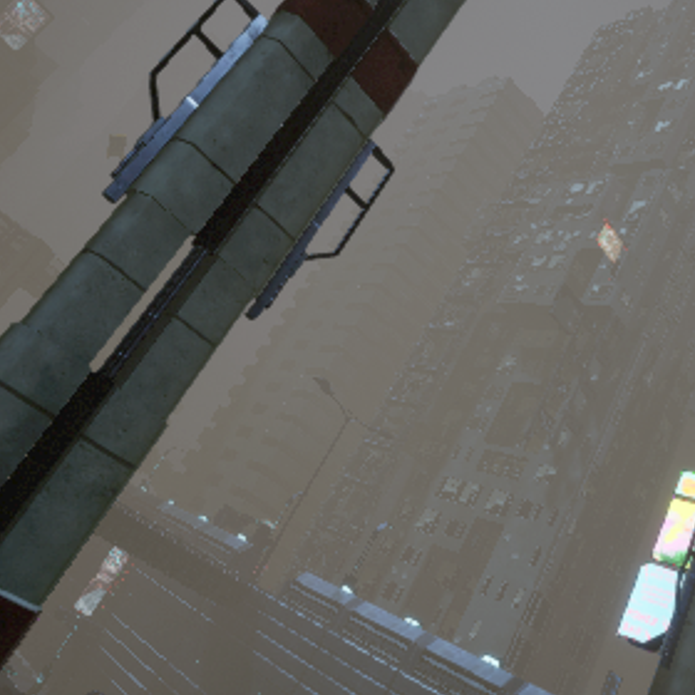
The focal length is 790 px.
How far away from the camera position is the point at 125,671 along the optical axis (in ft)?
181

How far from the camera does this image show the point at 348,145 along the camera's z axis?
11555mm

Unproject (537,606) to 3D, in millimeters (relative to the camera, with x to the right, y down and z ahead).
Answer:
(13164, 17411, 55055)

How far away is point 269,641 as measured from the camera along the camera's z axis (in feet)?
155

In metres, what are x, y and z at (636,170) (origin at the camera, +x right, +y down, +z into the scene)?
(27.71, -17.02, 71.95)

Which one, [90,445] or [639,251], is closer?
[90,445]

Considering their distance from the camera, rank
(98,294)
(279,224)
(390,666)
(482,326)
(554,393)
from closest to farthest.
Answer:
(98,294)
(279,224)
(390,666)
(554,393)
(482,326)

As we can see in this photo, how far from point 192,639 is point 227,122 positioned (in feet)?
156

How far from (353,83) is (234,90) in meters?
1.96

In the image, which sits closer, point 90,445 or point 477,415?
point 90,445

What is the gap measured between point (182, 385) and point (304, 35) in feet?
16.8

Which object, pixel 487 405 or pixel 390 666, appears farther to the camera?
pixel 487 405

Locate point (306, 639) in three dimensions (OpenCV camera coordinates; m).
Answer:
(-1.93, 15.55, 45.50)

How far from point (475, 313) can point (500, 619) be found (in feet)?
93.0

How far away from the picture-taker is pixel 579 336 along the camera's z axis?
65.2 m

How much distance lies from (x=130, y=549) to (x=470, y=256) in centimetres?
4439

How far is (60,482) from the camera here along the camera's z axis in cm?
964

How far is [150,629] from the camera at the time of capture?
5642 centimetres

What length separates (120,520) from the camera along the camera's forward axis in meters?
46.3

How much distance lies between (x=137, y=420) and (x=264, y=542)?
163ft

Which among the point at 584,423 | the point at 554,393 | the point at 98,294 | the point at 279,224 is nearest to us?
the point at 98,294

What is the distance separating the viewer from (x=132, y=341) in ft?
32.4

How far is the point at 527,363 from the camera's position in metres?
67.7
